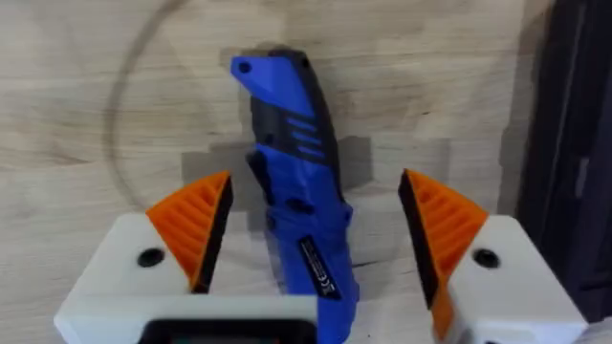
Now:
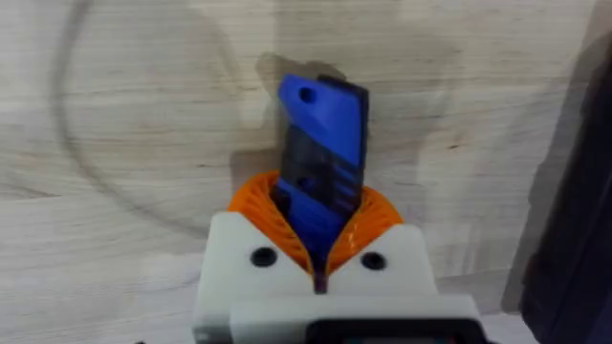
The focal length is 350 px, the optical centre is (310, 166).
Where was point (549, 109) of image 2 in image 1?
[504, 78]
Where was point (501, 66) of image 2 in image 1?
[457, 41]
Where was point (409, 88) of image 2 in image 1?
[382, 62]
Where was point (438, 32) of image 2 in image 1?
[401, 14]
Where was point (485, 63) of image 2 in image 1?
[443, 39]
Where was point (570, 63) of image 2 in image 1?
[515, 38]
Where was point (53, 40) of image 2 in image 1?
[94, 28]
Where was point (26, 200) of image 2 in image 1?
[63, 166]
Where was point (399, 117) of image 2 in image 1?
[376, 87]
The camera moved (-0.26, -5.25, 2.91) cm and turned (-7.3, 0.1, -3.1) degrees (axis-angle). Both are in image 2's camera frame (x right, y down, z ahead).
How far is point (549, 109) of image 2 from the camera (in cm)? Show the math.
Same point in image 1: (504, 78)
Lens distortion: small
Without the rotation = (504, 78) rotated by (7.3, -0.1, 3.1) degrees = (517, 40)
Parallax in y = 40 − 109 = -69 px
Pixels from centre = 40 − 166 = -126 px
Depth = (focal length × move down − pixels from centre × move ahead) ÷ parallax = (350 × (-5.25) − (-126) × 2.91) ÷ (-69) = (-1837.5 − (-366.66)) ÷ (-69) = -1470.84 ÷ (-69) = 21.3 cm
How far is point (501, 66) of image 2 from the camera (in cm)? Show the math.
Same point in image 1: (457, 41)
Lens distortion: small
Without the rotation = (457, 41) rotated by (7.3, -0.1, 3.1) degrees = (472, -3)
Parallax in y = -3 − 66 = -69 px
Pixels from centre = -3 − 166 = -169 px
Depth = (focal length × move down − pixels from centre × move ahead) ÷ parallax = (350 × (-5.25) − (-169) × 2.91) ÷ (-69) = (-1837.5 − (-491.79)) ÷ (-69) = -1345.71 ÷ (-69) = 19.5 cm
